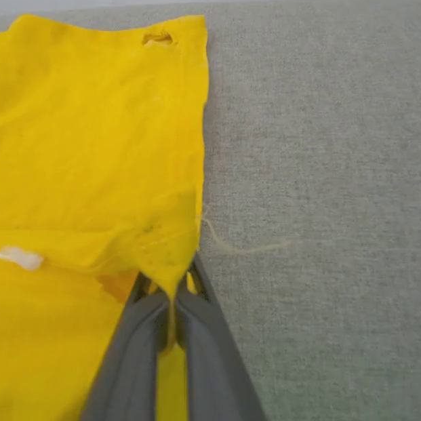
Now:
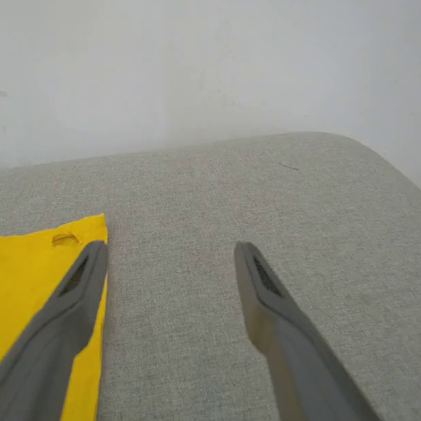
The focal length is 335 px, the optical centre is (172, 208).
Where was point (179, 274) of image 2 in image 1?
[294, 199]
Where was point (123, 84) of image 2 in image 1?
out of view
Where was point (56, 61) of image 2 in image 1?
out of view
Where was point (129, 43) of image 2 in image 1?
out of view
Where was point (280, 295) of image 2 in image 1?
on the gripper
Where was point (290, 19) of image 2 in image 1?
out of view
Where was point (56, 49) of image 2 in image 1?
out of view
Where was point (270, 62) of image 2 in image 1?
out of view
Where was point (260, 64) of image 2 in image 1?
out of view
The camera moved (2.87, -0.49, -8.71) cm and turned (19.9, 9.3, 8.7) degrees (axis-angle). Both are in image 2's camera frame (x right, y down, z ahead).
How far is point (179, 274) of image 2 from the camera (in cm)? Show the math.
In image 1: (294, 199)
Lens distortion: small
Without the rotation = (294, 199) rotated by (-19.9, -9.3, -8.7) degrees = (245, 302)
Parallax in x = 245 - 179 = 66 px
Pixels from centre = 245 - 172 = 73 px
Depth = (focal length · move right - pixels from centre · move ahead) / parallax = (335 · 2.87 - 73 · (-8.71)) / 66 = (961.45 - (-635.83)) / 66 = 1597.28 / 66 = 24.2 cm
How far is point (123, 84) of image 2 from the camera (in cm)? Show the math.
In image 1: out of view, so can't triangulate
Estimated depth ≈ 47.7 cm
